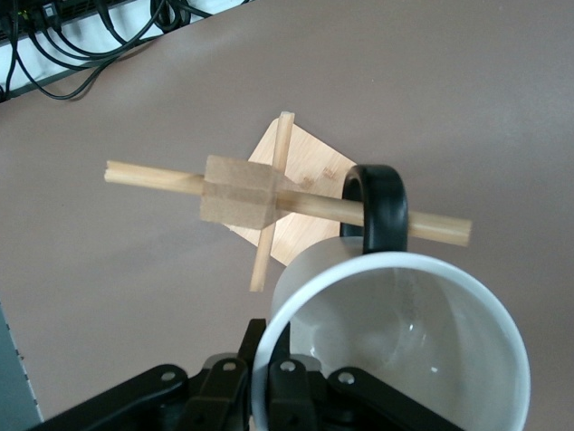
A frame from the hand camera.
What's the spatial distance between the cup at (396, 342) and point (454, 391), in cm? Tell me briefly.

The 3D distance between the cup at (396, 342) and point (454, 391) comes to 3.6 cm.

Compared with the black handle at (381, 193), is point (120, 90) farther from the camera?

yes

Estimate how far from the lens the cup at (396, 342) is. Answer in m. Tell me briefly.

The range from the camera to the cup at (396, 342) is 0.183 m.

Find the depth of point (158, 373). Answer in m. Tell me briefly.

From the lens, point (158, 373) is about 0.111 m away.

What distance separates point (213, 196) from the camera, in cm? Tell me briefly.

The distance between the lens and point (213, 196) is 13.4 cm.

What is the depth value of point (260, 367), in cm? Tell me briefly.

From the lens, point (260, 367) is about 12.1 cm away.

